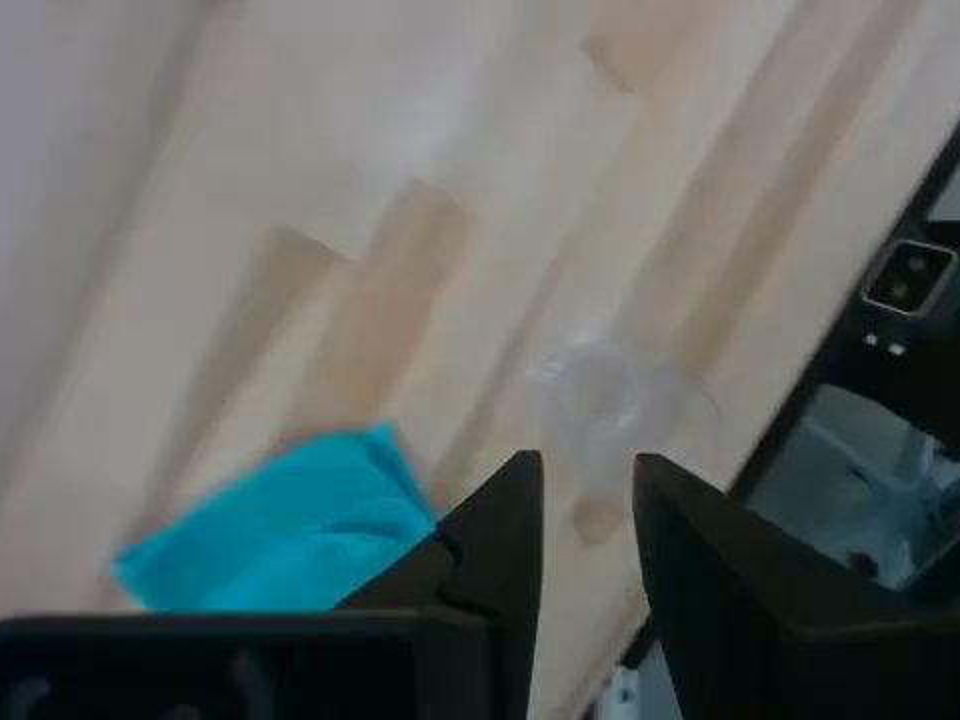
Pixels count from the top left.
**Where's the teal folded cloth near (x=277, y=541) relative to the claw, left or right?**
Should be left.

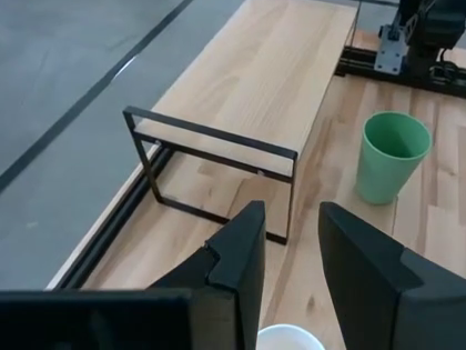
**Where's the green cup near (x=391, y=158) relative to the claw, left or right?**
Should be right.

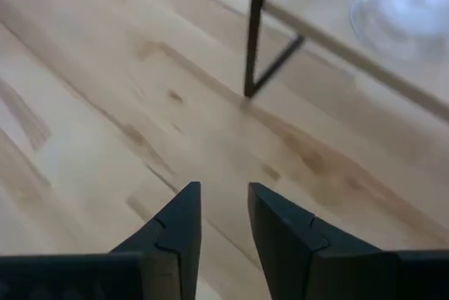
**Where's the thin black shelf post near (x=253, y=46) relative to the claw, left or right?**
Should be right.

